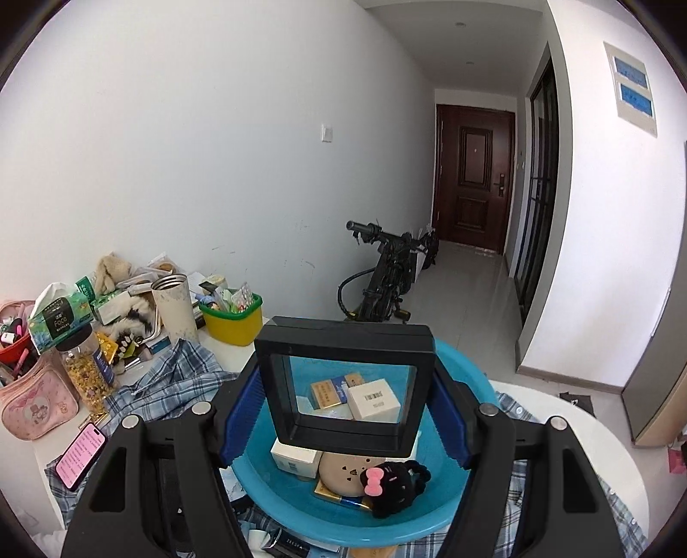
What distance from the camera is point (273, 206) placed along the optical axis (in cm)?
103.5

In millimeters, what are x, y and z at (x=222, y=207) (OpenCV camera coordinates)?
(-411, -273, 814)

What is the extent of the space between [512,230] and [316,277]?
3016 mm

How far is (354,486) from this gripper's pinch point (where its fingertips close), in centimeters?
22.3

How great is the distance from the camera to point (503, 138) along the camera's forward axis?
2.803 meters

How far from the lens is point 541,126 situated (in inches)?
67.08

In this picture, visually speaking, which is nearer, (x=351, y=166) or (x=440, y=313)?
(x=351, y=166)

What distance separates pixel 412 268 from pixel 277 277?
5.216ft

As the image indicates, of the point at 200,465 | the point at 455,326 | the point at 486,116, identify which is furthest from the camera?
the point at 486,116

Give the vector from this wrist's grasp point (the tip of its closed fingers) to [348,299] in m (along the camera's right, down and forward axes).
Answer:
(0.041, 0.049, 1.727)

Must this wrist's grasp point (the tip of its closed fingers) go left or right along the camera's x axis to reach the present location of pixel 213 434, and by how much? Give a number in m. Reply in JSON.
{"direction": "left", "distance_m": 0.040}

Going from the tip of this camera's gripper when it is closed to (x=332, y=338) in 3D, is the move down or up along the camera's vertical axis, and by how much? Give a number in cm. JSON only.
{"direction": "up", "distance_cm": 1.8}

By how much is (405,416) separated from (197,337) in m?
0.535

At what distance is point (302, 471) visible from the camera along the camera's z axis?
10.19 inches

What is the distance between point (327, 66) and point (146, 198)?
1.119 m

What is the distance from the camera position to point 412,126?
233.7 cm

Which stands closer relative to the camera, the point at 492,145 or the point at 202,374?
the point at 202,374

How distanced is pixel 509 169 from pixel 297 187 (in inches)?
133.96

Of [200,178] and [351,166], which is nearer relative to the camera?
[200,178]

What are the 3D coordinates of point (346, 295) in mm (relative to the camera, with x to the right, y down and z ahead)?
(29, 57, 1815)

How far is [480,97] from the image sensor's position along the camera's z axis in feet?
8.879

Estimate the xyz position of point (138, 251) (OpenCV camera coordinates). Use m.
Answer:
(-0.568, -0.101, 0.571)

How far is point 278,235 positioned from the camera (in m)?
1.112

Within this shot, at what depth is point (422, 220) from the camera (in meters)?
3.346

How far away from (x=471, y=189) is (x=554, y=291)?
9.225 ft

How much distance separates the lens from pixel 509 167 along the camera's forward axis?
2947mm

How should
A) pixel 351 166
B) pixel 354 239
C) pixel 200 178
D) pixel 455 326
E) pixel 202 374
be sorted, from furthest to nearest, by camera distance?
pixel 455 326 > pixel 354 239 > pixel 351 166 > pixel 200 178 > pixel 202 374
